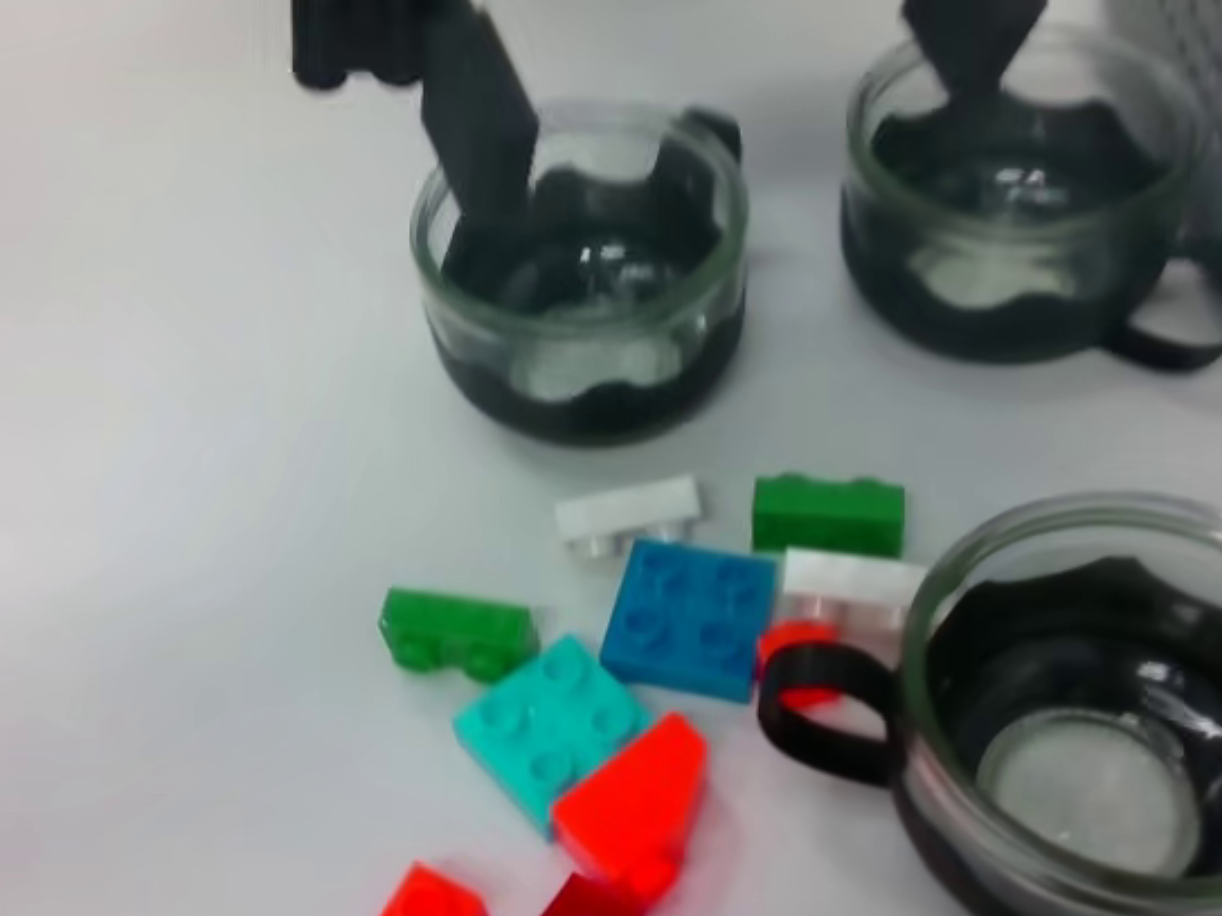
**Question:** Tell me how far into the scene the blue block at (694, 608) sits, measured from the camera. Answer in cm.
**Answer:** ~28.3 centimeters.

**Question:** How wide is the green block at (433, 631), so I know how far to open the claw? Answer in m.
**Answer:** ~0.015 meters.

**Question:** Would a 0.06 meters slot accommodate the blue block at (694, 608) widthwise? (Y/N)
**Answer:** Y.

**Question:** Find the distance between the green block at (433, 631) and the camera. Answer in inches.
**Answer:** ~11.2 inches.

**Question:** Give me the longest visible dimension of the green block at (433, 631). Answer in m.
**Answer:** ~0.034 meters.

